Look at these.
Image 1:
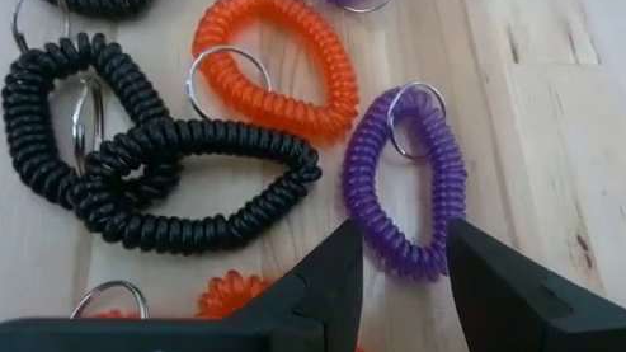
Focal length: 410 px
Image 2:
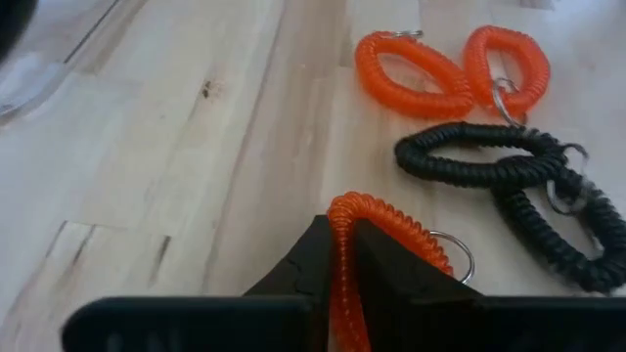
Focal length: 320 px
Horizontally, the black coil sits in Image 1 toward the left.
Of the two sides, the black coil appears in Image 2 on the right.
